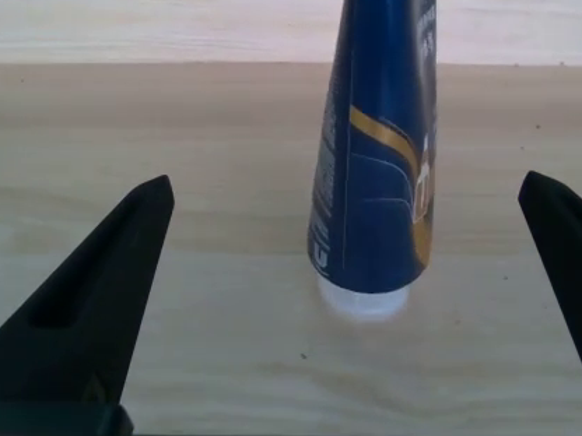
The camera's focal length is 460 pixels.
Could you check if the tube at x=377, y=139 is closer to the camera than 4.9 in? No.
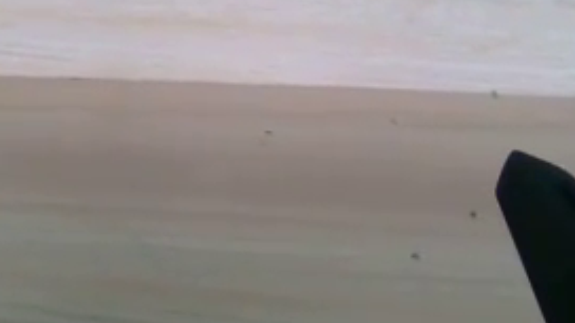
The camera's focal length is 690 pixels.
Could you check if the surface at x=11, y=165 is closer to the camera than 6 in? No.
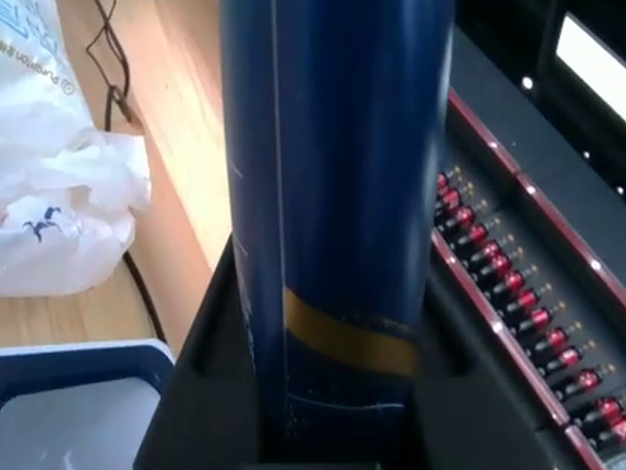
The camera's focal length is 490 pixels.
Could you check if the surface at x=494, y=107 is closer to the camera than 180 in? Yes.
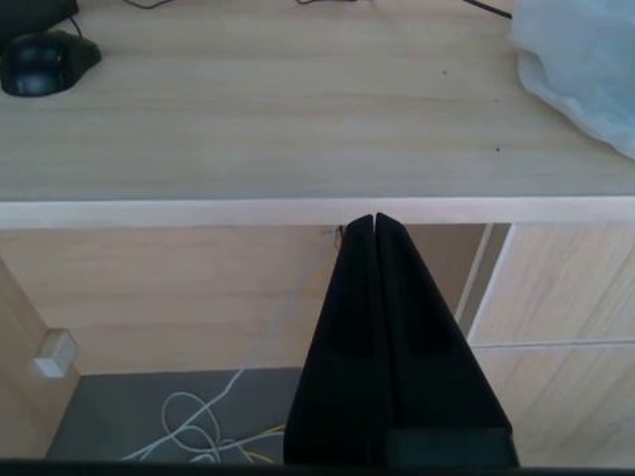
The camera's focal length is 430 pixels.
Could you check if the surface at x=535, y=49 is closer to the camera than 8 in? No.
